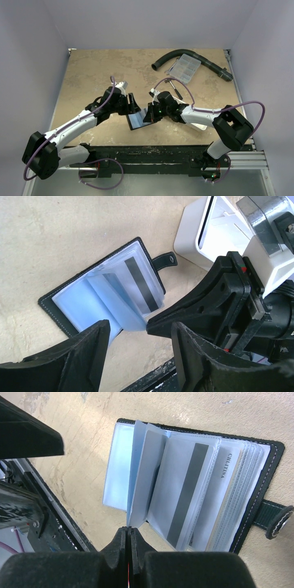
Input: Hey, is the hand aimed at the striped card at (185, 494) to within about 0.04 m?
1. No
2. Yes
Output: 1
Input: Along the approach direction, how far must the gripper still advance to reach the striped card at (185, 494)? A rough figure will do.
Output: 0.02 m
Input: Straight-line distance, gripper fingertips to the snap strap at (277, 518)?
1. 0.21 m
2. 0.10 m
Output: 2
